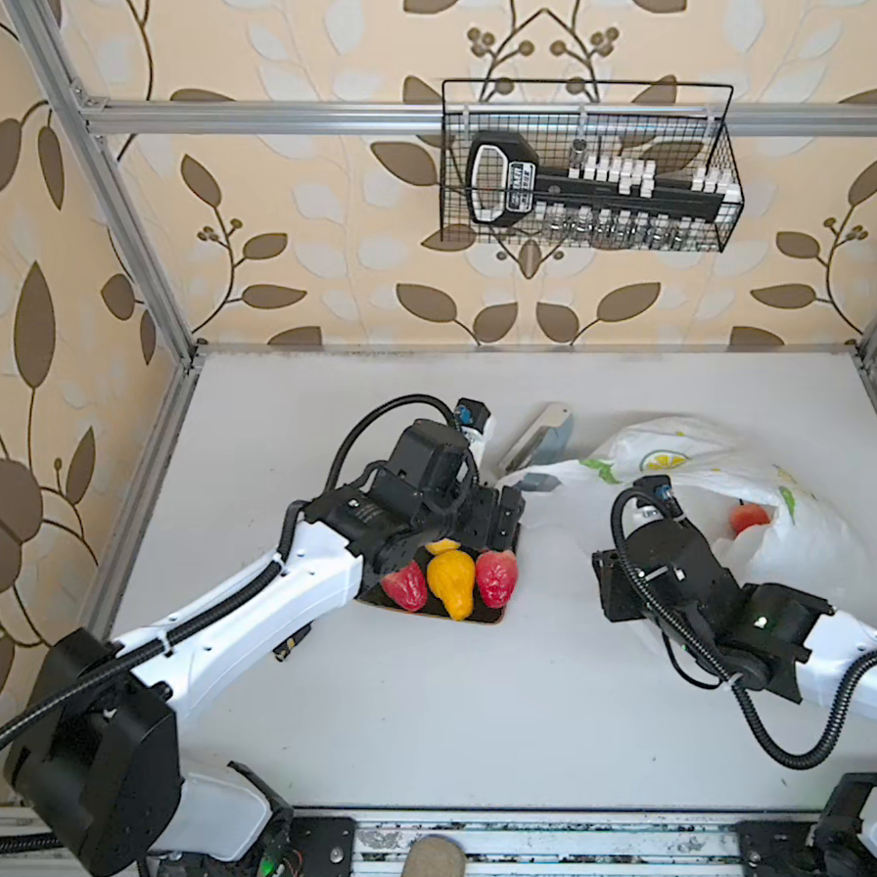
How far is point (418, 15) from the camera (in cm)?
85.6
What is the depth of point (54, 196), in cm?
92.5
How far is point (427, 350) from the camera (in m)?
1.244
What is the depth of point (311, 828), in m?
0.769
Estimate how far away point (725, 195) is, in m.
0.842
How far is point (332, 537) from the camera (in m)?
0.569
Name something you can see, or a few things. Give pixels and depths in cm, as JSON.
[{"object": "black socket tool set", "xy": [624, 199], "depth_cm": 84.1}, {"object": "rear wire basket", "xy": [508, 177], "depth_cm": 85.0}]
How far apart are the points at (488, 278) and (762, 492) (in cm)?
57.5
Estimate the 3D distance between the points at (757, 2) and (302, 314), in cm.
78.2
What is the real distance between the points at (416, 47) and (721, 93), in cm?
38.2
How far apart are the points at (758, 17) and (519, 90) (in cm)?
29.4
